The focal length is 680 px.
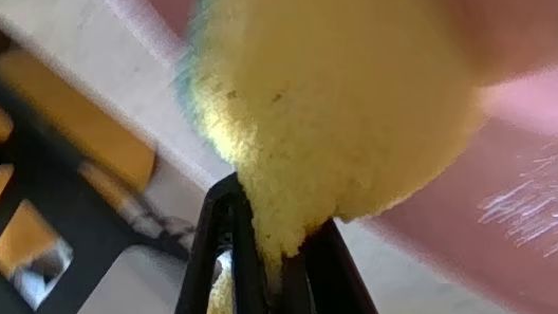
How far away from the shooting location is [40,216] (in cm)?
41.9

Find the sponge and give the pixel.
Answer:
(322, 87)

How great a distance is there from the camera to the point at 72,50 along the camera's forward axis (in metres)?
0.34

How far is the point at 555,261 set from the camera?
0.23 m

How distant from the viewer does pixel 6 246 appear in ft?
1.43

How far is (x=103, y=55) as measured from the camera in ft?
1.08

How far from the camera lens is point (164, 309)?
38.2 centimetres
